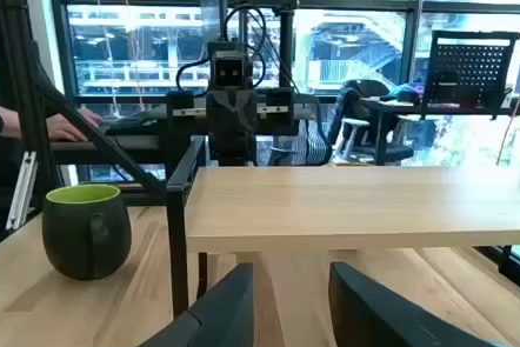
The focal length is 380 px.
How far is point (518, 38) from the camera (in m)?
2.164
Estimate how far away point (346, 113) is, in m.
3.366
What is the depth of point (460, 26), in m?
3.430
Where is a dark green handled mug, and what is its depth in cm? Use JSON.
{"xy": [86, 221], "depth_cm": 44.0}
